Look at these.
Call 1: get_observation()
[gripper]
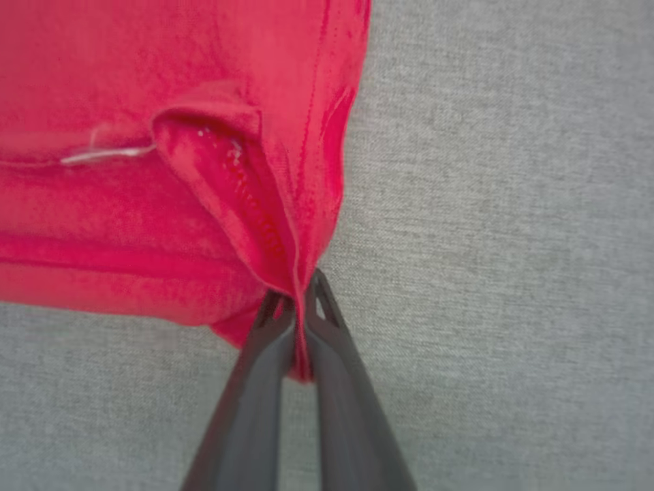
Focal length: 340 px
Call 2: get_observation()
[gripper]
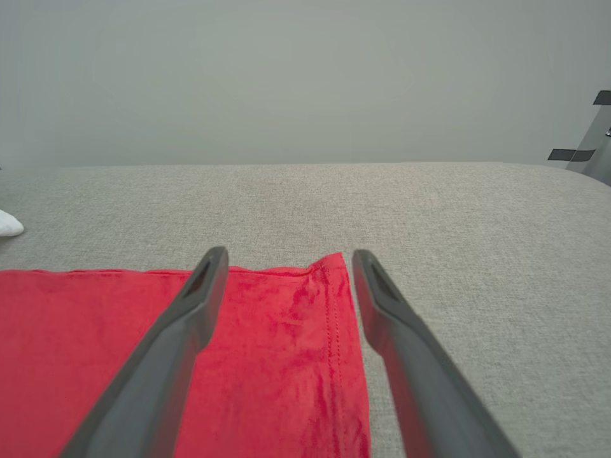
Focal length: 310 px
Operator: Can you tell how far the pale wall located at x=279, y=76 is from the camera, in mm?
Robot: 475 mm.
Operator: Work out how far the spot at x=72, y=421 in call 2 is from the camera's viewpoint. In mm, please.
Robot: 146 mm.
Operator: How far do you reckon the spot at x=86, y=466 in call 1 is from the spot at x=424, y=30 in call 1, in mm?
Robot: 210 mm.
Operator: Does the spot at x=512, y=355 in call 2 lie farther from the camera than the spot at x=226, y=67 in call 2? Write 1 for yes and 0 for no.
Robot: 0
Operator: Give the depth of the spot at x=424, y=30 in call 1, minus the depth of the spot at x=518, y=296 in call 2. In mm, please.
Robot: -88 mm.
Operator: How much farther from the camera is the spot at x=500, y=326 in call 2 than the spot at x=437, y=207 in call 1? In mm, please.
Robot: 74 mm.
